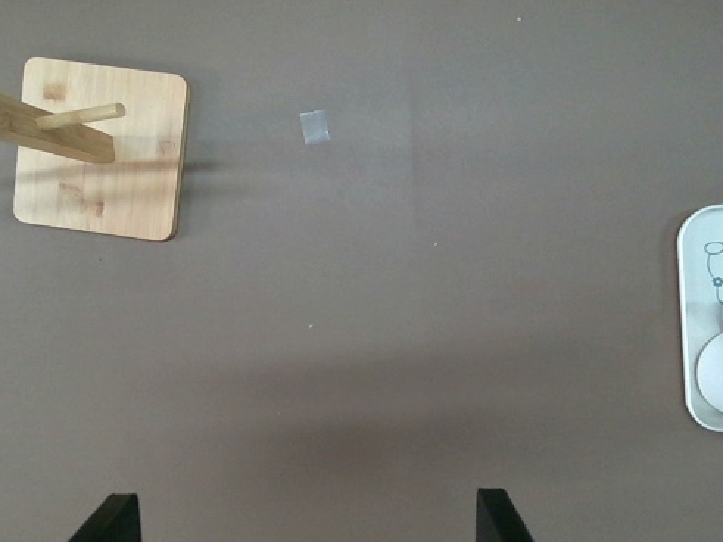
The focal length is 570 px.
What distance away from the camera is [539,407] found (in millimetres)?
563

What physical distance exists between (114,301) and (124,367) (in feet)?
0.22

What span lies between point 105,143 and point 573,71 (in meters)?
0.45

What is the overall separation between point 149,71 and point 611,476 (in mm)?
602

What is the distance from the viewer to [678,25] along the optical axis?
54.3 cm

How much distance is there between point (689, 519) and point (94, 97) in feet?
2.36

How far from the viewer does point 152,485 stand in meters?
0.57

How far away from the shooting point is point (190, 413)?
1.864 feet

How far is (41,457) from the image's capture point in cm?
57.3

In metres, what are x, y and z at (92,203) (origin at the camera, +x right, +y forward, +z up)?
(-0.265, 0.554, 0.066)

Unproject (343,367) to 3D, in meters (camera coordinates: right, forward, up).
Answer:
(-0.018, 0.564, -0.096)

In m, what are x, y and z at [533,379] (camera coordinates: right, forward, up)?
(0.169, 0.561, -0.107)

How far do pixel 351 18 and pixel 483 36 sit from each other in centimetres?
12.6

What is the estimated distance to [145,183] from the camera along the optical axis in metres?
0.55

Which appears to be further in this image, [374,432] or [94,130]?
[374,432]

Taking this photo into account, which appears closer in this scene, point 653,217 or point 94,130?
point 94,130

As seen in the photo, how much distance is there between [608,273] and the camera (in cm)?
55.5

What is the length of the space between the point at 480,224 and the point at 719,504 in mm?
368

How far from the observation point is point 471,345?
0.56 meters

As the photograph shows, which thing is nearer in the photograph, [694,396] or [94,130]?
[94,130]

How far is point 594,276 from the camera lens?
1.822 ft
